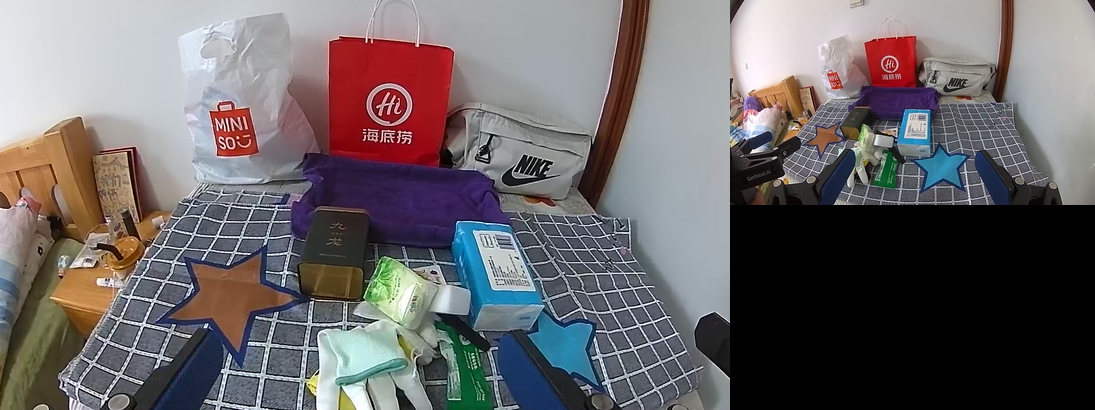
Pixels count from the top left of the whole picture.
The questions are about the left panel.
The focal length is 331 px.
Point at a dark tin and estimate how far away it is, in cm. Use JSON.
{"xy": [338, 252], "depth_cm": 39.4}
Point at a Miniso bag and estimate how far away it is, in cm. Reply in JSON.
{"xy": [243, 108], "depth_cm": 49.1}
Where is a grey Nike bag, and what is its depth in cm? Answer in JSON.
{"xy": [522, 158], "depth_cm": 61.3}
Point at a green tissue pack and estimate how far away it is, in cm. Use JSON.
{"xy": [399, 292], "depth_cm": 34.3}
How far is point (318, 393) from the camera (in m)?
0.286
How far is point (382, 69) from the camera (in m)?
0.538
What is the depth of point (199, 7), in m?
0.531
